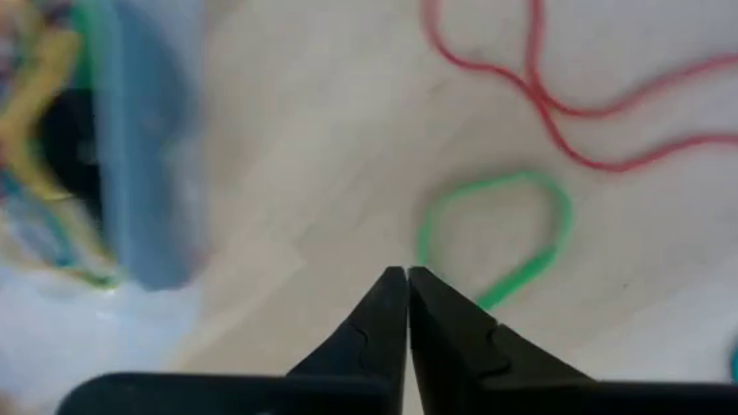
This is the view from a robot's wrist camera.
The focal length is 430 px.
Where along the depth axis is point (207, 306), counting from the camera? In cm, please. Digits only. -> 19.8
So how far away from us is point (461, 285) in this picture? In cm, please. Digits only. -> 17.5
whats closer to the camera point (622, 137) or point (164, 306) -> point (622, 137)
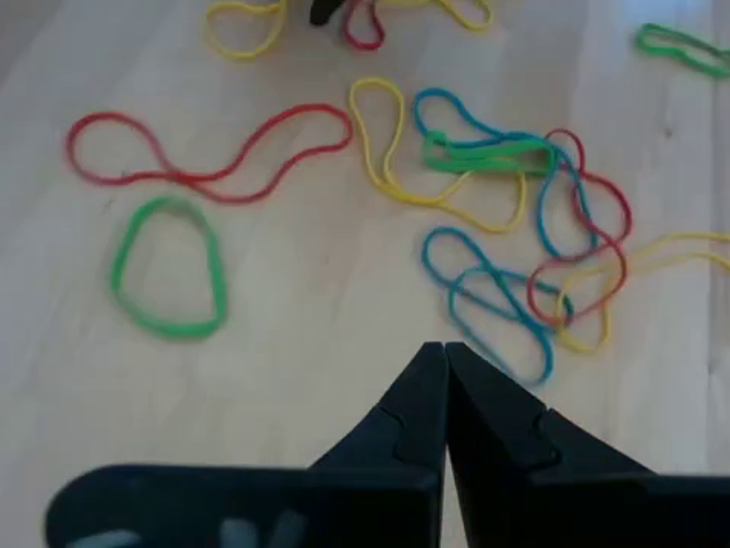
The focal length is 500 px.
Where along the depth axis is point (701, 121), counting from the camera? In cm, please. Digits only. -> 30.5
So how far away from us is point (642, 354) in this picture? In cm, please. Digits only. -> 23.9
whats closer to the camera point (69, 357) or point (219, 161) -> point (69, 357)
